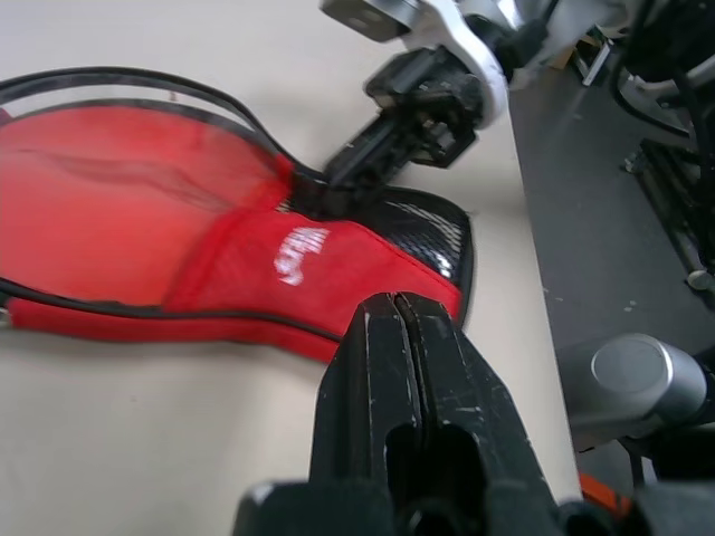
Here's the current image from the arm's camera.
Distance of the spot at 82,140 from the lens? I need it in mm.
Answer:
230 mm
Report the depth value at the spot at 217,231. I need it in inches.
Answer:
7.6 in
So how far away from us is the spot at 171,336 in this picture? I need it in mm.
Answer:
180 mm
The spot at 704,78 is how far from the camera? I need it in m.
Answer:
0.243 m
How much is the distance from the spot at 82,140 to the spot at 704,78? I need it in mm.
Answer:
345 mm
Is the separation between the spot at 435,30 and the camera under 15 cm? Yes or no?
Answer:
No
